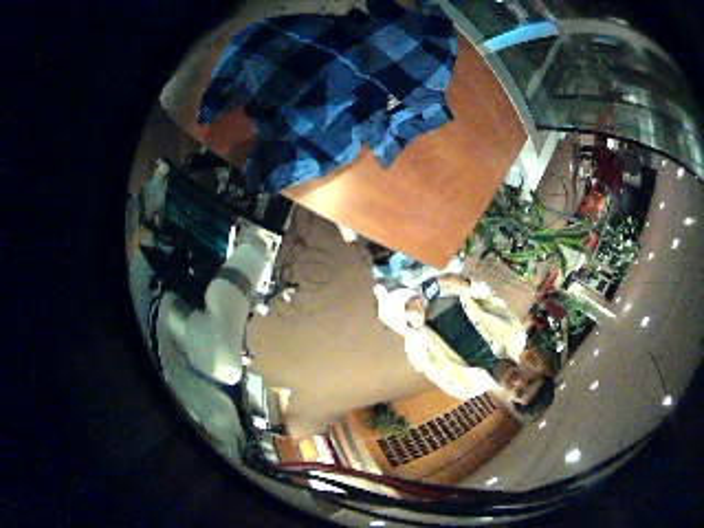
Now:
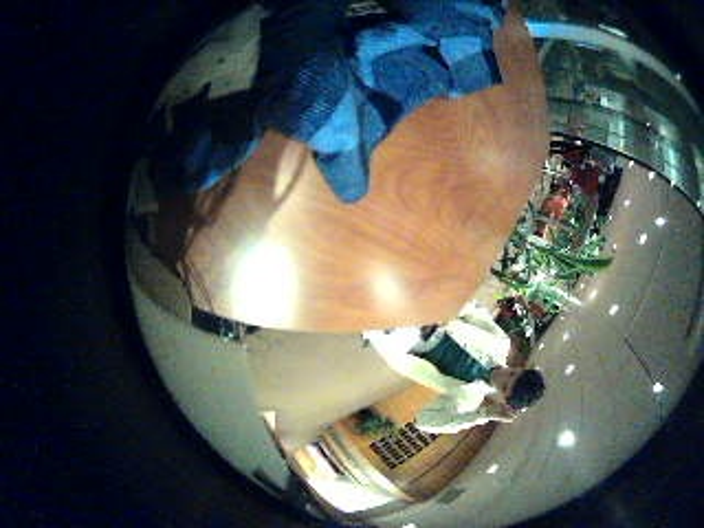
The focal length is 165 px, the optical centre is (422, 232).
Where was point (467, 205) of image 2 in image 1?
[426, 172]
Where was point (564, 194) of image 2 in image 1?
[599, 198]
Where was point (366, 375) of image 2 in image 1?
[387, 365]
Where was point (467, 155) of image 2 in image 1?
[419, 145]
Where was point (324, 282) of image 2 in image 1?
[350, 197]
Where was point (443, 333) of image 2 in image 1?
[449, 306]
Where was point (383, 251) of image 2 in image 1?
[377, 188]
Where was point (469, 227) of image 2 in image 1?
[432, 187]
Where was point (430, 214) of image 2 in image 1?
[400, 174]
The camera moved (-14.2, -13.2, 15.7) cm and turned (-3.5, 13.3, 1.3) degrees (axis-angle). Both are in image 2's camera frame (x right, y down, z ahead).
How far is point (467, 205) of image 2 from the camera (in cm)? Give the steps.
In image 1: (426, 172)
Lens distortion: small
Corrected for the turn = (426, 172) rotated by (3.5, -13.3, -1.3) degrees = (385, 159)
Parallax in x = 385 - 467 = -82 px
Pixels from centre = 385 - 422 = -37 px
Depth = (focal length · move right - pixels from centre · move ahead) / parallax = (165 · (-14.2) - (-37) · 15.7) / (-82) = (-2343 - (-580.9)) / (-82) = -1762.1 / (-82) = 21.5 cm
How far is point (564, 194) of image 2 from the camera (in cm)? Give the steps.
In image 1: (599, 198)
Lens distortion: too large to triangulate
Estimated depth ≈ 348.3 cm
